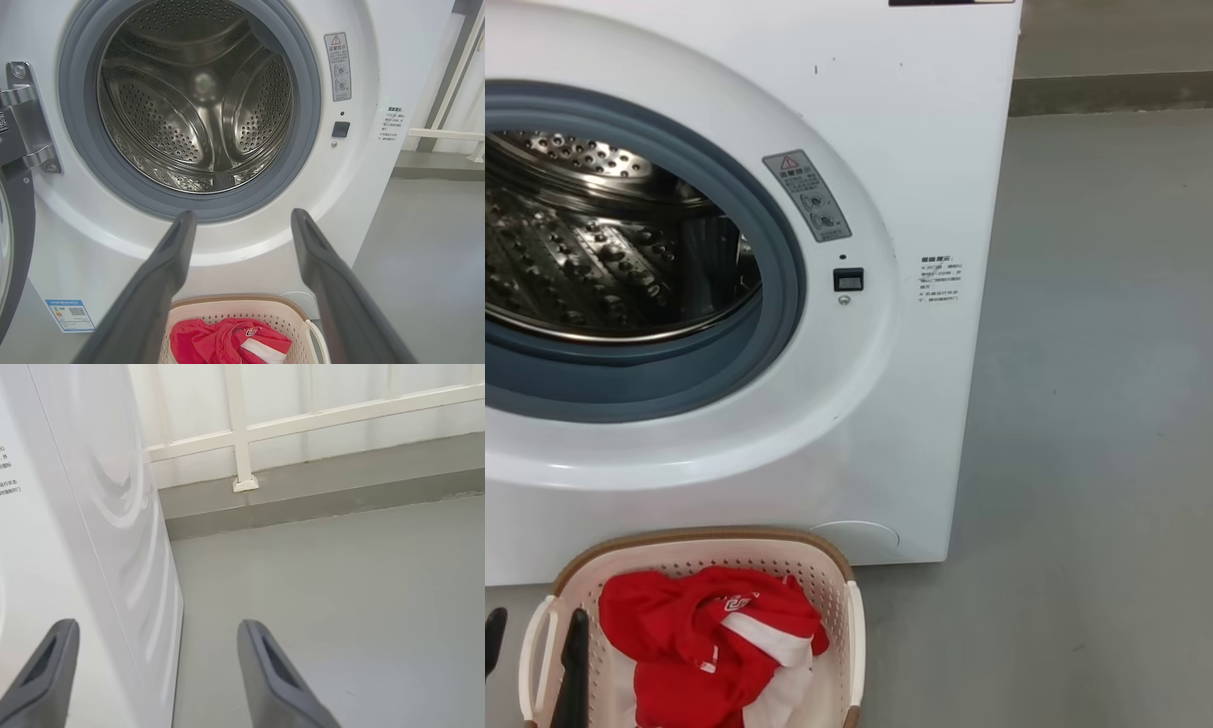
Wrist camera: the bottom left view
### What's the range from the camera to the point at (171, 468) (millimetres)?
1394 millimetres

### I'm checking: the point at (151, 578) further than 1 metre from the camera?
no

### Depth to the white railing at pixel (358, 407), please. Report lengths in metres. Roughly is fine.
1.31 metres

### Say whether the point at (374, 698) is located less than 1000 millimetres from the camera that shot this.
yes

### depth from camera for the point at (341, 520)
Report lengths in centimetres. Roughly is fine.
124 centimetres

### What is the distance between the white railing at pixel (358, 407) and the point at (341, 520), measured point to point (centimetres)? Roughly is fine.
33 centimetres

